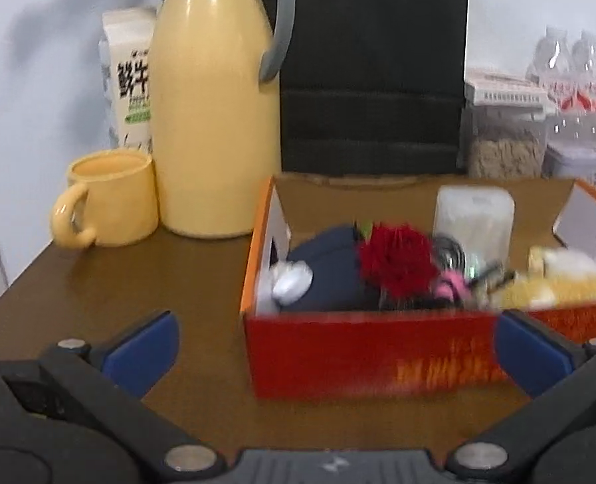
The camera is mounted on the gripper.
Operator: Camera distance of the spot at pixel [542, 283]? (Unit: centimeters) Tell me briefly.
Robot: The spot at pixel [542, 283] appears at a camera distance of 31.9 centimeters.
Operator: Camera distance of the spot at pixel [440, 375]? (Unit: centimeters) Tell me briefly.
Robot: The spot at pixel [440, 375] appears at a camera distance of 29.1 centimeters.
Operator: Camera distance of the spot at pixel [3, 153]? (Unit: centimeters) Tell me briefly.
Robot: The spot at pixel [3, 153] appears at a camera distance of 76.9 centimeters.
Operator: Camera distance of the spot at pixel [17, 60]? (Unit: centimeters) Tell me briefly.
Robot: The spot at pixel [17, 60] appears at a camera distance of 69.5 centimeters.
